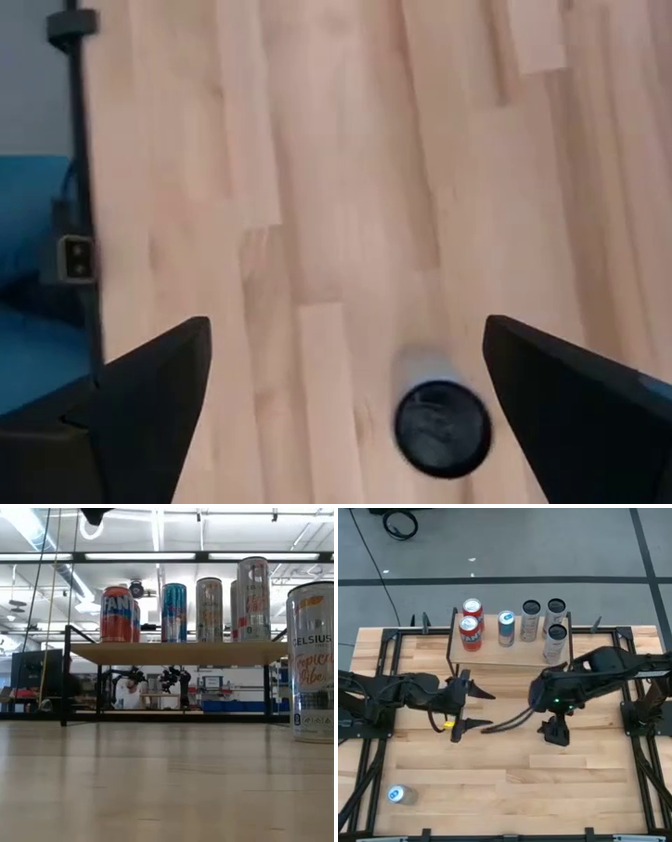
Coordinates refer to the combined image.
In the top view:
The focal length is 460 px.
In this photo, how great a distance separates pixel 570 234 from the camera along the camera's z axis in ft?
1.32

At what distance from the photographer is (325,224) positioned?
425mm

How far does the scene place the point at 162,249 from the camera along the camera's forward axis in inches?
17.30

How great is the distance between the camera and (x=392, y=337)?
41.0 centimetres

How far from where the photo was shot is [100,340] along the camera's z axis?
1.435 feet

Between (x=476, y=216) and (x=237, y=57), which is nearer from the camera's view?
(x=476, y=216)

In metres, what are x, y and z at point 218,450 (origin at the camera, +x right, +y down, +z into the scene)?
(-0.112, 0.187, 0.418)

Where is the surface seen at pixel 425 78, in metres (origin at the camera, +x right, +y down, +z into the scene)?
(0.082, -0.161, 0.426)

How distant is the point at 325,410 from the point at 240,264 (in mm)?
158

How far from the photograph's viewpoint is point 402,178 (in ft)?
1.38

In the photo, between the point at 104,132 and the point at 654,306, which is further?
the point at 104,132

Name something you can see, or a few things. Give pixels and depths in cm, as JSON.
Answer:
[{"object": "canned beverage", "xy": [440, 428], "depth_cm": 25.4}]

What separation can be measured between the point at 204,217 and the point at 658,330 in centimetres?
41.1

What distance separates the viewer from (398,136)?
1.391ft

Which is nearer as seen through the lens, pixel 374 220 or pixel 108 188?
pixel 374 220

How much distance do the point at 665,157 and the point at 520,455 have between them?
0.28m

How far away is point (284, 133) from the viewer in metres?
0.44

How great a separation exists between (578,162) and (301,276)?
0.867 feet
